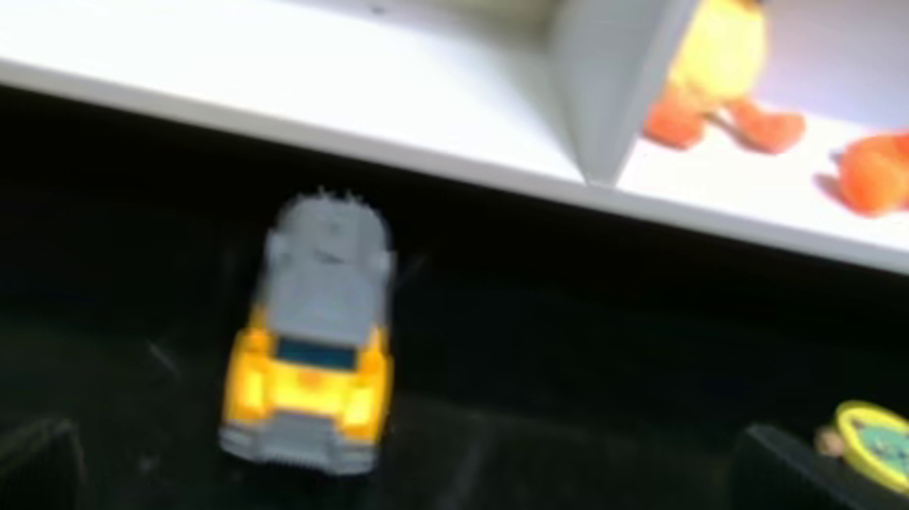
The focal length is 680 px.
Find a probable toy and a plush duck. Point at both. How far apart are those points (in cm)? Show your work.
Probable toy: at (310, 363), depth ≈ 24.5 cm
Plush duck: at (721, 54), depth ≈ 34.8 cm
Difference in the image plane ≈ 25.2 cm
Depth difference = 34.8 − 24.5 = 10.3 cm
Distance = √(difference in the image plane² + depth difference²) = √(25.2² + 10.3²) = 27.2 cm
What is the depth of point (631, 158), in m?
0.332
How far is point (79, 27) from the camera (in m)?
0.325
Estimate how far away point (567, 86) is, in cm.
36.2
